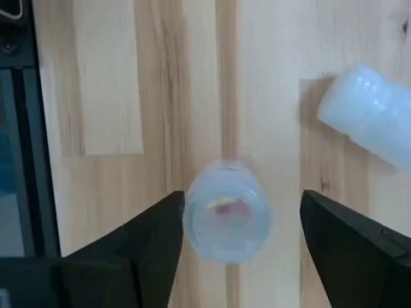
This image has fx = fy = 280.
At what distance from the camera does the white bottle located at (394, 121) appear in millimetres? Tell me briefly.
Roughly 123 millimeters from the viewpoint.
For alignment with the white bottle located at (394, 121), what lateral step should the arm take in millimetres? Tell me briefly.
About 69 millimeters right, I think.
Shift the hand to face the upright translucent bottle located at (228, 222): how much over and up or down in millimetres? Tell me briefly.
7 millimeters left and 1 millimeter down.
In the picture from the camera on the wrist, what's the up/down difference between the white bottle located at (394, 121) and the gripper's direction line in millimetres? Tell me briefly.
Estimate: 27 millimeters up.
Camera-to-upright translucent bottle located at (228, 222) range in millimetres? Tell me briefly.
99 millimeters.
